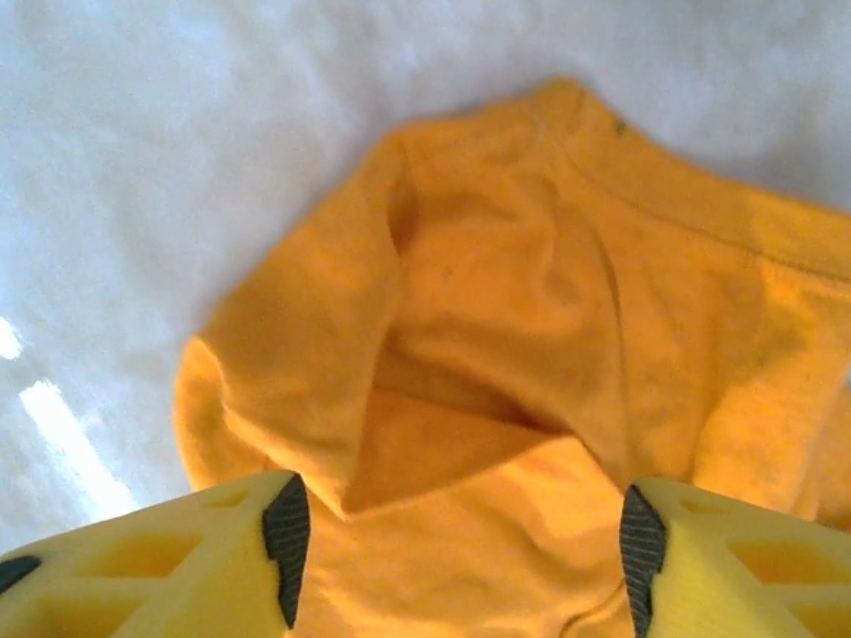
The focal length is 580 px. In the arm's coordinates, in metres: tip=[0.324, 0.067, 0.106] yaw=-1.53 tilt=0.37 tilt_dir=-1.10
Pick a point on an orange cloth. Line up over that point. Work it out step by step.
Orange cloth: pixel (533, 313)
Where the gripper would land: (387, 358)
Gap right in the picture ≈ 0.053 m
Gap up in the picture ≈ -0.001 m
Picture right, in the arm's axes = (cos(yaw), sin(yaw)) = (cos(-1.53), sin(-1.53)) = (0.041, -0.999)
Picture up, in the arm's axes = (-sin(yaw), cos(yaw)) = (0.999, 0.041)
Move = gap right × picture right + gap up × picture up = 0.053 × (0.041, -0.999) + (-0.001) × (0.999, 0.041) = (0.001, -0.053) m
Goal = tip + move = (0.324, 0.067) + (0.001, -0.053) = (0.325, 0.014) m
Length of the move = √(0.001² + (-0.053)²) = 0.053 m
Already lined up (within 0.02 m)? 0.053 ≥ 0.02, so no
